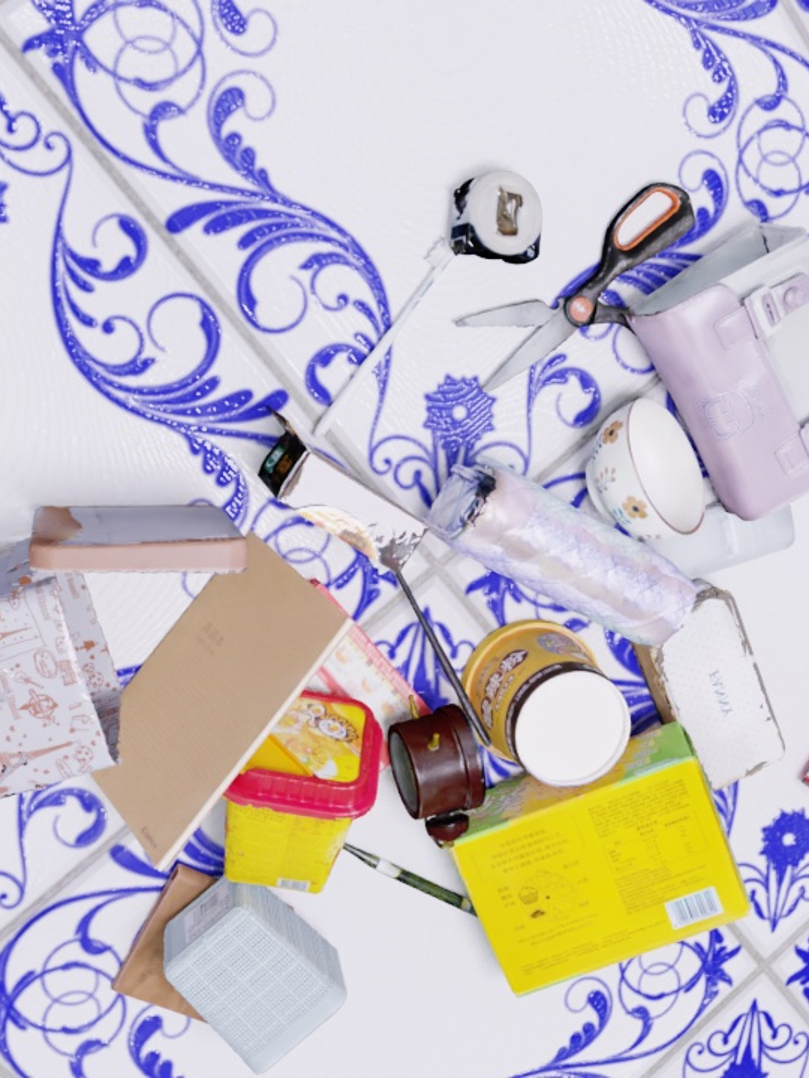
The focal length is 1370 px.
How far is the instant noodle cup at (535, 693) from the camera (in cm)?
108.0
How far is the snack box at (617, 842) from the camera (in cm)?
111.6
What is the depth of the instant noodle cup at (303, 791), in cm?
101.5
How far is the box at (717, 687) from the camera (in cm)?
115.8
